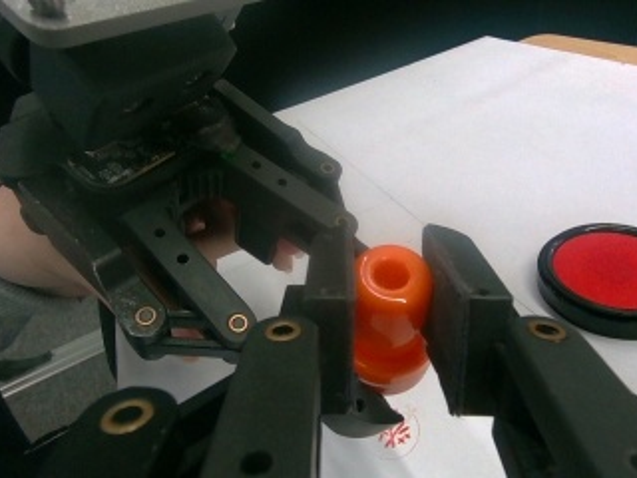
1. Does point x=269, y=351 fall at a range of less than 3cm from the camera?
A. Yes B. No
B
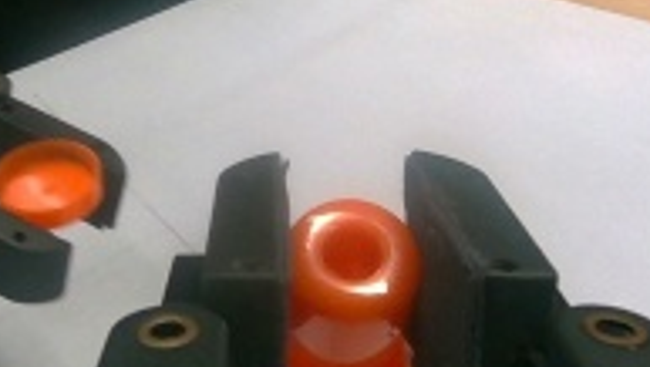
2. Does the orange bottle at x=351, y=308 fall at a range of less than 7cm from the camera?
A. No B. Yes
A
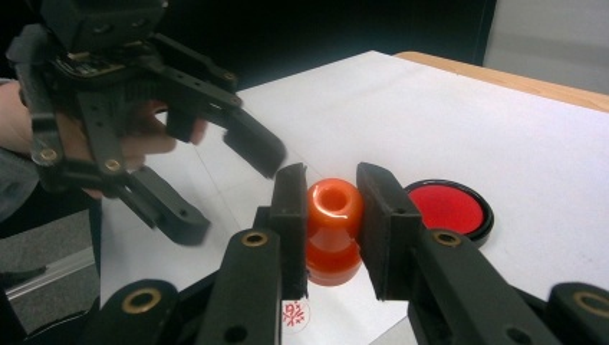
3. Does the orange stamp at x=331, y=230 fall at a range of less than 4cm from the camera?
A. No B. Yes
A
